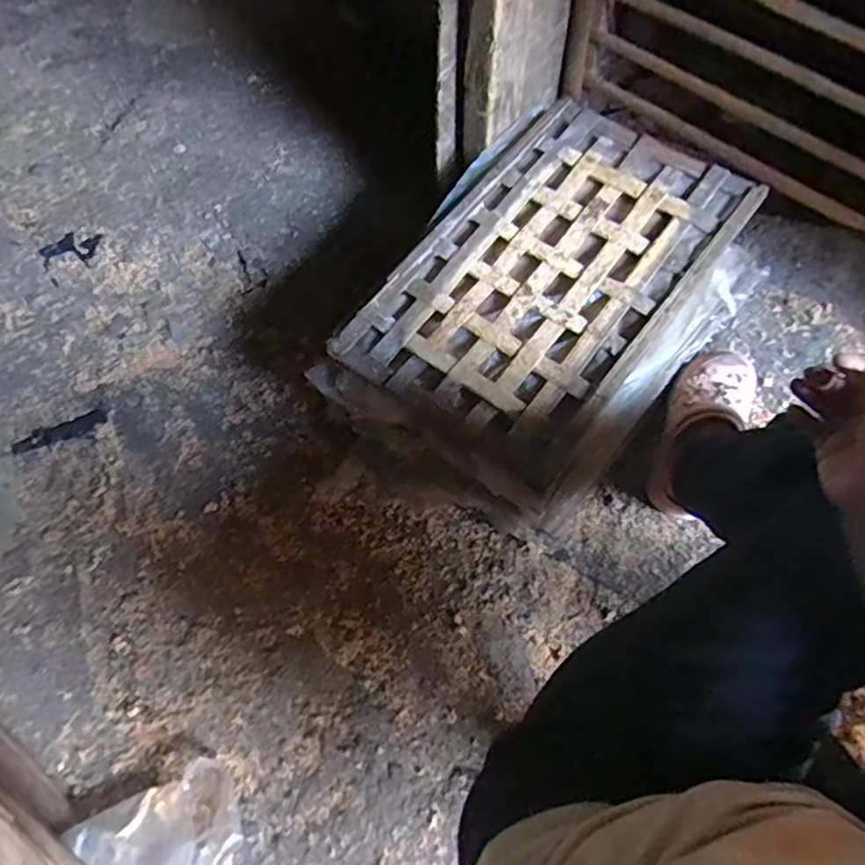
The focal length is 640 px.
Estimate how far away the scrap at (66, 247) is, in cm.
121.5
